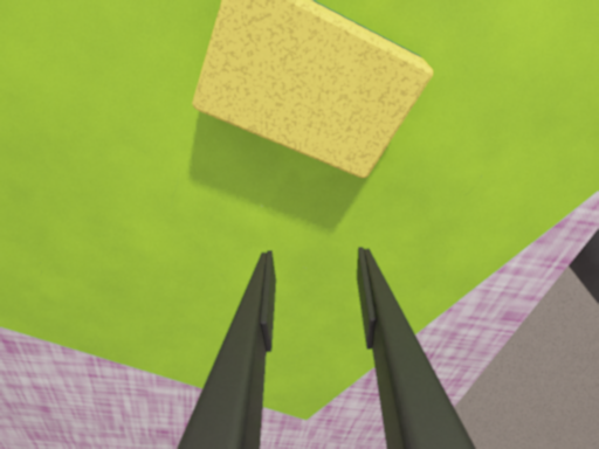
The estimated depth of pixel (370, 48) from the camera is 17.4 cm.
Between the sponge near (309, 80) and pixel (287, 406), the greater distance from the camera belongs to pixel (287, 406).
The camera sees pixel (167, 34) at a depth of 19.4 cm.
